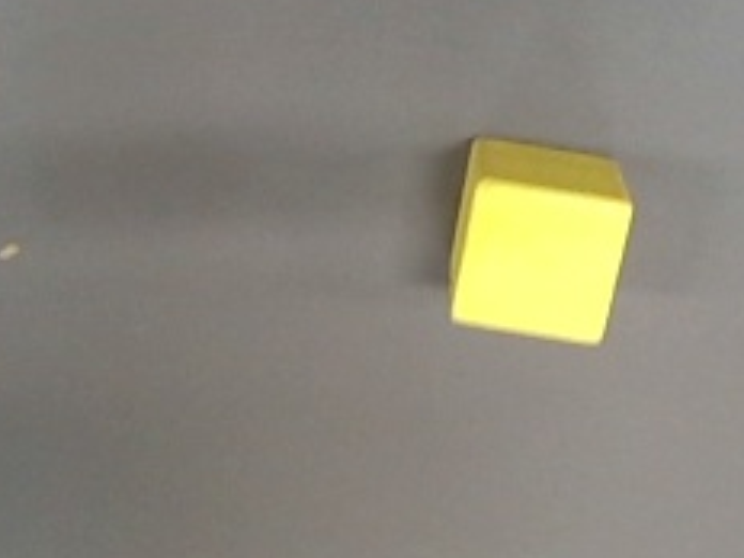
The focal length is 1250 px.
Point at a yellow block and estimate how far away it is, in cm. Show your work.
Location: (540, 245)
Edges: (526, 335), (556, 148)
Size in pixels = sqrt((556 - 526)**2 + (335 - 148)**2) = 189 px
Actual size ~ 6.3 cm
Distance = focal length * actual size / size in pixels = 1250 * 6.3 / 189 = 41.7 cm
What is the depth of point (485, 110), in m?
0.430
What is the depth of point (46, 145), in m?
0.444
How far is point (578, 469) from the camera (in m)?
0.474
